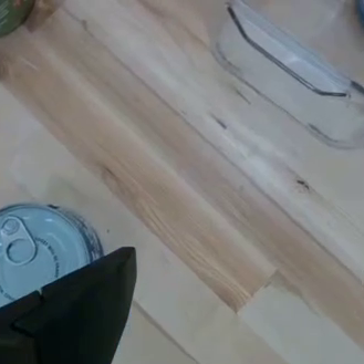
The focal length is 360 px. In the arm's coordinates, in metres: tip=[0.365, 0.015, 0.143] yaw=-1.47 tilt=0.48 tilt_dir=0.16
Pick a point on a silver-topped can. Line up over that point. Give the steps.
Silver-topped can: at (22, 257)
Spot straight below the gripper: (241, 251)
Gap right in the image ≈ -0.144 m
Gap up in the image ≈ -0.005 m
Image right, in the arm's axes = (cos(yaw), sin(yaw)) = (cos(-1.47), sin(-1.47)) = (0.101, -0.995)
Image up, in the arm's axes = (-sin(yaw), cos(yaw)) = (0.995, 0.101)
Move = gap right × image right + gap up × image up = -0.144 × (0.101, -0.995) + (-0.005) × (0.995, 0.101) = (-0.020, 0.143) m
New position = tip + move = (0.365, 0.015) + (-0.020, 0.143) = (0.345, 0.158) m
Length of the move = √((-0.020)² + 0.143²) = 0.144 m
Lined up already (within 0.02 m)? 0.144 ≥ 0.02, so no
